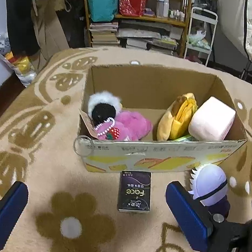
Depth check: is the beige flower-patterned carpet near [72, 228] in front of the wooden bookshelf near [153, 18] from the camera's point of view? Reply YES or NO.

YES

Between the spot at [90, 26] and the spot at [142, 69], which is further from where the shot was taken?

the spot at [90, 26]

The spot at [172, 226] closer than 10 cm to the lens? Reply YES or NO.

NO

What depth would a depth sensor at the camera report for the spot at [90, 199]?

24.0 cm

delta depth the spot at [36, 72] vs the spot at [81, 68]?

56.3 cm

